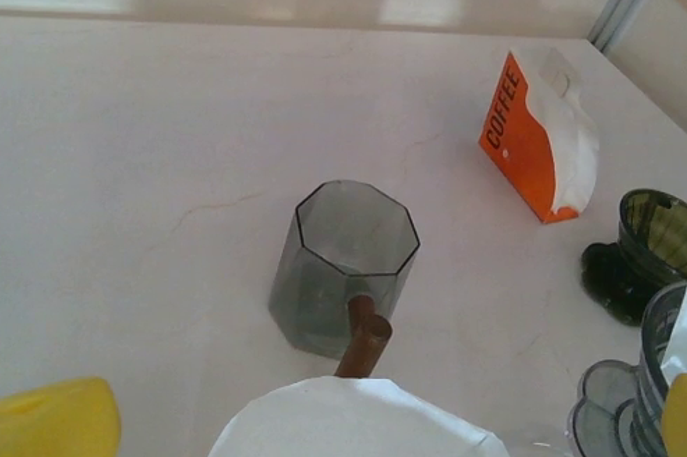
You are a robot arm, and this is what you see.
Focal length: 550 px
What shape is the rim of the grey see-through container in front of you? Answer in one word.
Octagonal
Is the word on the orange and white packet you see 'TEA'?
No, the word on the packet is 'COFFEE'.
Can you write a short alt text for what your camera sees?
A view from above of a pale surface with a transparent grey container, an orange and white packet, and glass dishes at the right.
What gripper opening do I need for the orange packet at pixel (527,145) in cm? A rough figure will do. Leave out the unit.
12
